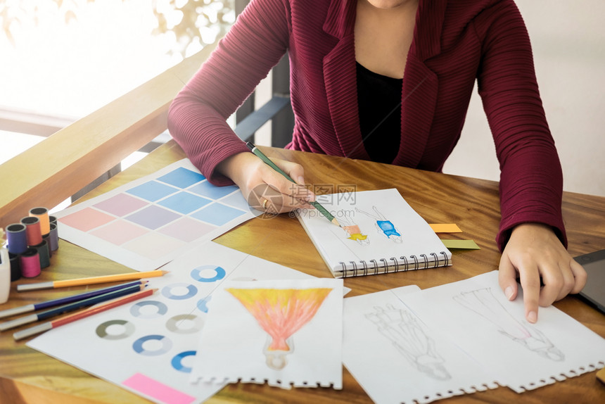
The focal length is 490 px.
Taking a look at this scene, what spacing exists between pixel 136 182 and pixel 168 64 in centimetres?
110

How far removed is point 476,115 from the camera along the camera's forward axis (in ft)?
6.16

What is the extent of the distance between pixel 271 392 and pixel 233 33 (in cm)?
87

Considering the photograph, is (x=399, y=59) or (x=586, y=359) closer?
(x=586, y=359)

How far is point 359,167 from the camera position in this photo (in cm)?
104

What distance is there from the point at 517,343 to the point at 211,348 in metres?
0.37

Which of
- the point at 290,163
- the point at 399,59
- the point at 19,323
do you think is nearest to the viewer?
the point at 19,323

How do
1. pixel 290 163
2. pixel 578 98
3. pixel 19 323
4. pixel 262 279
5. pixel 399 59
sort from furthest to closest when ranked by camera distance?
pixel 578 98 → pixel 399 59 → pixel 290 163 → pixel 262 279 → pixel 19 323

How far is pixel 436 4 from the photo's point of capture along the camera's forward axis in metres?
1.05

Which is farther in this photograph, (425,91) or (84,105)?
(84,105)

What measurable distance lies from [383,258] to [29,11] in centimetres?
150

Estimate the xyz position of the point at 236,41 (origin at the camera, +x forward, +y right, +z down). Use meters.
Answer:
(1.13, -0.15, -0.37)

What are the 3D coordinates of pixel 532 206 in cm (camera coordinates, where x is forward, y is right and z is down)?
(82, 38, 1)

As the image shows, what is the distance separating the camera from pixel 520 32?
1051 millimetres

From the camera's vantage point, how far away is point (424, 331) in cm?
62

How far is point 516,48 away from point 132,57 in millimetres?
1327

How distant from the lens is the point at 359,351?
1.89 ft

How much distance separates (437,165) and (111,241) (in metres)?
0.85

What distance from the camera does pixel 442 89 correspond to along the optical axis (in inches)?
43.4

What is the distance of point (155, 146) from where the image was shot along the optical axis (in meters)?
1.88

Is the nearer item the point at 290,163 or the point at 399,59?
the point at 290,163

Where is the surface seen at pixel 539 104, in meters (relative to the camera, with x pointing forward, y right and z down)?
(1.00, 0.48, -0.20)

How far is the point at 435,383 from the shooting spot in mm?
538
